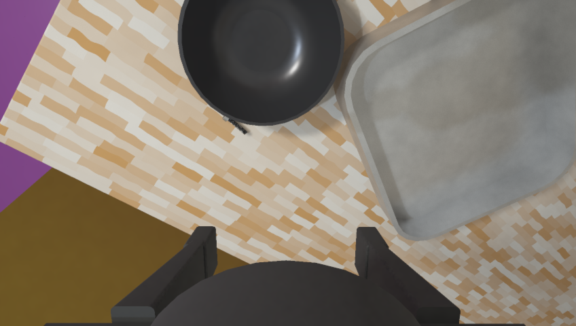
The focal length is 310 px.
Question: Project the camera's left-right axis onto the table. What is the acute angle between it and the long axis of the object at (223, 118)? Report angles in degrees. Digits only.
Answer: 46

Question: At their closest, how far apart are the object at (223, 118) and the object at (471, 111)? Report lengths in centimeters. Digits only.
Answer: 10.1

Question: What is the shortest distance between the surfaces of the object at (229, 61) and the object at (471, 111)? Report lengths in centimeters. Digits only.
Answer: 1.3

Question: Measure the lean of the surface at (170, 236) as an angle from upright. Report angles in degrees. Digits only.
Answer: 0

